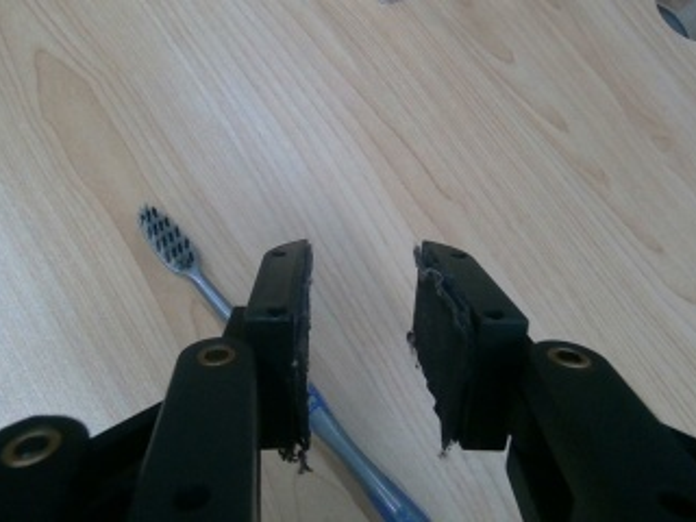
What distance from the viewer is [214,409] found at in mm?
60

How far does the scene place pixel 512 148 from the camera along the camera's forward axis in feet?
0.839

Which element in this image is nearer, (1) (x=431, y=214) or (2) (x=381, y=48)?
(1) (x=431, y=214)

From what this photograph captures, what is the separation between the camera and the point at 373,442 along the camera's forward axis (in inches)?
7.31

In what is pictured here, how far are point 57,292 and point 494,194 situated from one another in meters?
0.201

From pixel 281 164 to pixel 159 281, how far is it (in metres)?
0.074

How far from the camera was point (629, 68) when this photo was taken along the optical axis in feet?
1.009

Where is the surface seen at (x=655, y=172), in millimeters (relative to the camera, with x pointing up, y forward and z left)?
(51, 285, -178)

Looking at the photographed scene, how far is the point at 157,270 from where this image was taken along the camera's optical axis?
7.04 inches

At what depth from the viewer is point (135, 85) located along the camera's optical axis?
0.199 metres

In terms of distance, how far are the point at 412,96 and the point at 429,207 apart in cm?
6.2

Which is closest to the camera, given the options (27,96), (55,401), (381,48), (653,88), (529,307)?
(55,401)

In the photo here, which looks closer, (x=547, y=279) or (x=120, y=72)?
(x=120, y=72)

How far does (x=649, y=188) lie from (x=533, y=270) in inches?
4.05

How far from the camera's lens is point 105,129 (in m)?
0.189

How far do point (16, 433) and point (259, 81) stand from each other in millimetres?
195

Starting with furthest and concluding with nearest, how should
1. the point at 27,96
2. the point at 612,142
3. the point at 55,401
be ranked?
the point at 612,142
the point at 27,96
the point at 55,401

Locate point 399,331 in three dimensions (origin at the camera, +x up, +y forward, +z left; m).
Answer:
(-0.030, 0.204, -0.021)

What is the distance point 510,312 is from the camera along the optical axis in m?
0.078

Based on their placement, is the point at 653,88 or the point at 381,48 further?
the point at 653,88

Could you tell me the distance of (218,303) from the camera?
0.588 ft

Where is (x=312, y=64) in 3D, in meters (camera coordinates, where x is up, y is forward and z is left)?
(0.097, 0.232, 0.018)

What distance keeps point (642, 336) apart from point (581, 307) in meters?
0.037
